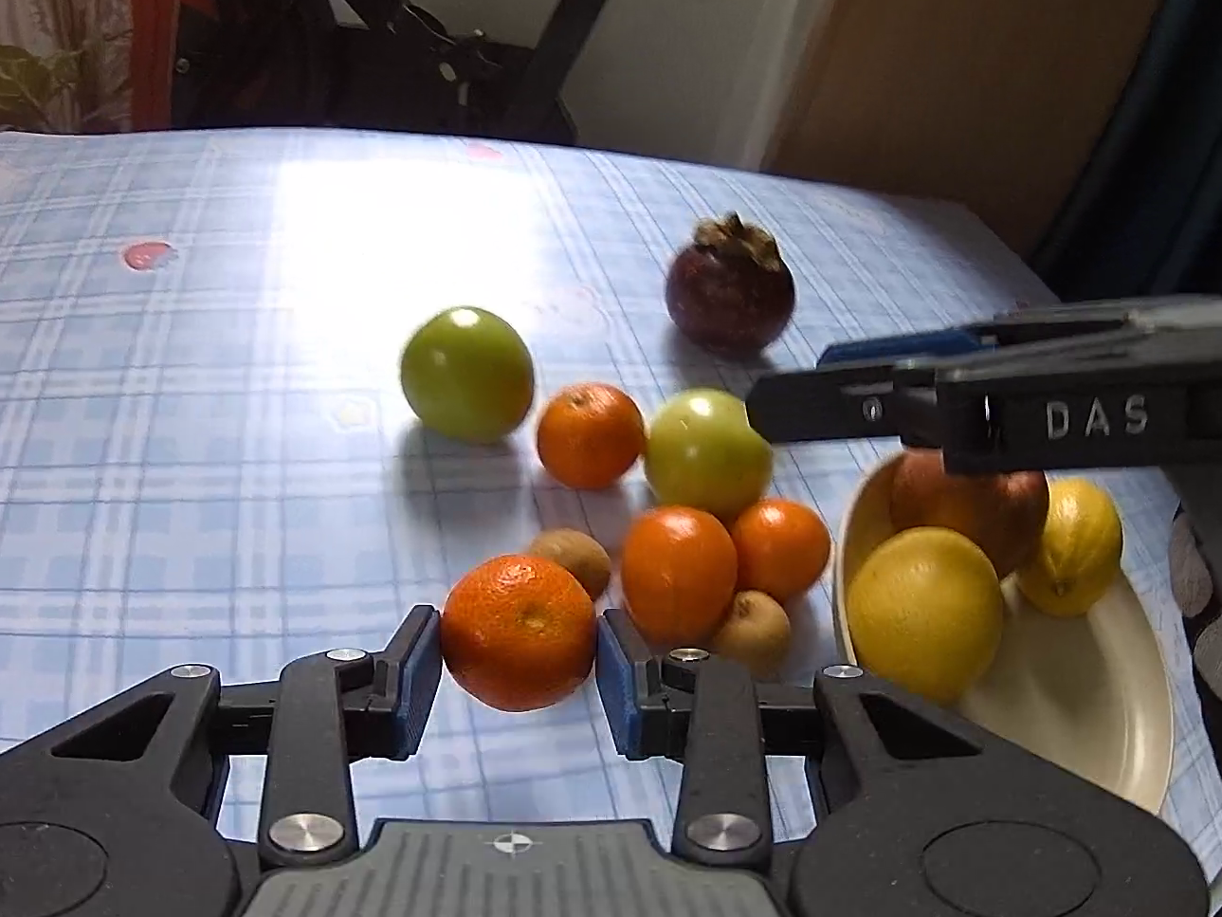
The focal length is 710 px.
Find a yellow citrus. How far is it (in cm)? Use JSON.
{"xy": [922, 614], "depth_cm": 17.9}
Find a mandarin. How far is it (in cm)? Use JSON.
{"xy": [519, 633], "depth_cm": 14.0}
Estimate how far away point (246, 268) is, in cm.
30.4
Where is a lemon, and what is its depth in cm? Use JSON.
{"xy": [1069, 534], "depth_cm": 21.8}
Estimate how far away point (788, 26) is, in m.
0.770
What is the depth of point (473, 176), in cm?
40.2
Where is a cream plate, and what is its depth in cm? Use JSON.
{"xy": [1098, 714], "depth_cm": 20.9}
